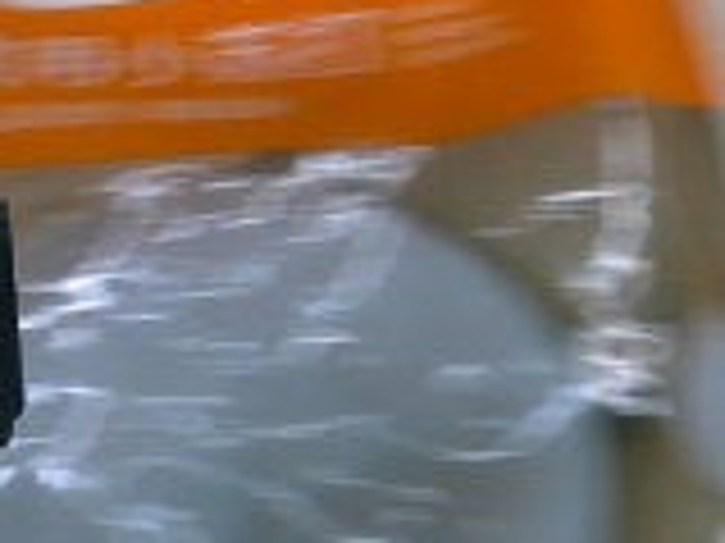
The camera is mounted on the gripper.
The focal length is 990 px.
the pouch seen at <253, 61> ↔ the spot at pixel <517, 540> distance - 0.084 m.
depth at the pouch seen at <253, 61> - 0.161 m.
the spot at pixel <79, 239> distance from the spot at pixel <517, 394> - 0.066 m.
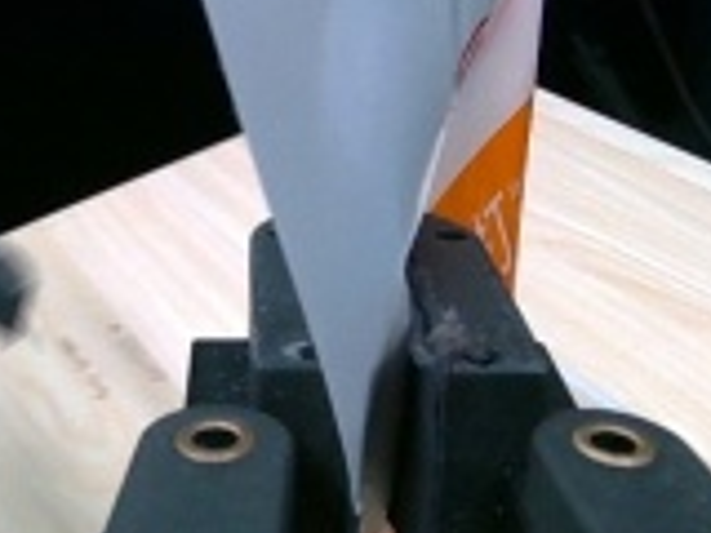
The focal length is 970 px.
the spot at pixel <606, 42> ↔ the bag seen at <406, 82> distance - 1.526 m.
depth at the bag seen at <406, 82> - 0.077 m.
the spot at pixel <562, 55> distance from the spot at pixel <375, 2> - 1.508 m.
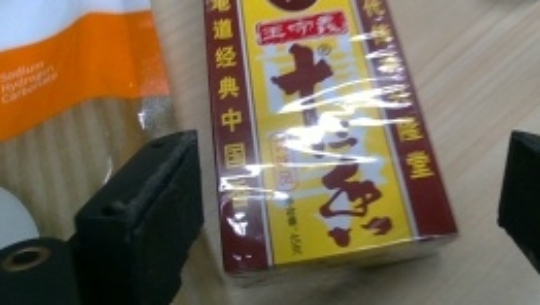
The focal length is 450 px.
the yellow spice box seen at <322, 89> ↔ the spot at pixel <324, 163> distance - 0.023 m.
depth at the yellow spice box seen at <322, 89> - 0.128 m.
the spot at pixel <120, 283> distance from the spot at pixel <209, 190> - 0.069 m.
